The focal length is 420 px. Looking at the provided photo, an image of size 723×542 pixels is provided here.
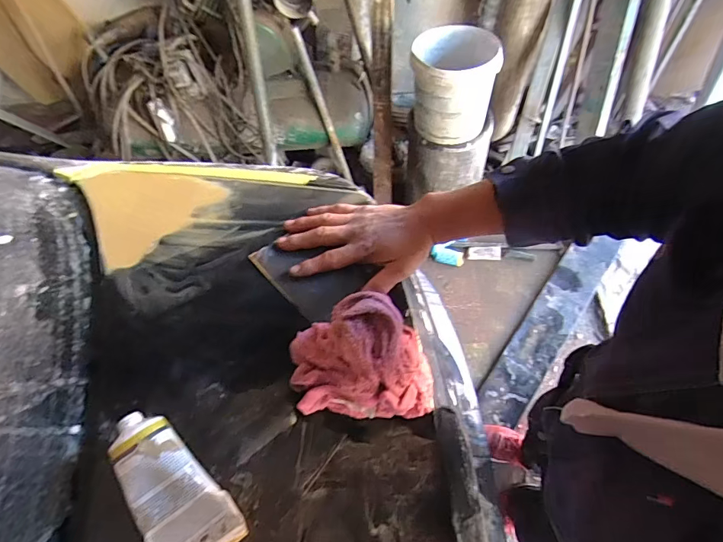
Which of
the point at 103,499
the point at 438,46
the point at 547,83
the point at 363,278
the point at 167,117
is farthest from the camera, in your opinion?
the point at 547,83

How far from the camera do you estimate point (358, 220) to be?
553mm

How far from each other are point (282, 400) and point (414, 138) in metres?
1.104

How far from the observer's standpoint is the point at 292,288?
0.526 metres

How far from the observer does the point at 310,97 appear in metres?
1.575

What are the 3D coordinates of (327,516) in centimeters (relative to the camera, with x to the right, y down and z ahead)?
(-3.3, 23.5, 40.6)

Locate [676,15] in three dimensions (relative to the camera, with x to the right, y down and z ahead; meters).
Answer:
(1.221, -0.989, 1.644)

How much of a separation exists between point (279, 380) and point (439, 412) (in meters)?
0.189

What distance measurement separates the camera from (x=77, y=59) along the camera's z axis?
5.385ft

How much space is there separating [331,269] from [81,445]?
12.63 inches

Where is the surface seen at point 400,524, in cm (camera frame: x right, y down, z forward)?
(3.7, 24.4, 40.7)

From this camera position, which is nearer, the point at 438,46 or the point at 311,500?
the point at 311,500

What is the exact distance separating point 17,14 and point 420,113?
5.010 ft

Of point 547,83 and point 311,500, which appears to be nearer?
point 311,500

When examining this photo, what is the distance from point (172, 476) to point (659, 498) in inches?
14.82

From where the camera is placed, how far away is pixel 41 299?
19.44 inches

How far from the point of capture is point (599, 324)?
5.032ft

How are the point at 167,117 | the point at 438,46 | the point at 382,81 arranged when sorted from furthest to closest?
the point at 167,117
the point at 382,81
the point at 438,46

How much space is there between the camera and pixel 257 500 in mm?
407

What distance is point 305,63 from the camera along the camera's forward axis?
58.53 inches

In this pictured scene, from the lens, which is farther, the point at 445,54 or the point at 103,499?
the point at 445,54

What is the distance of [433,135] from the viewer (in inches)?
51.80

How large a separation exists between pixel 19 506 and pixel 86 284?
9.50 inches
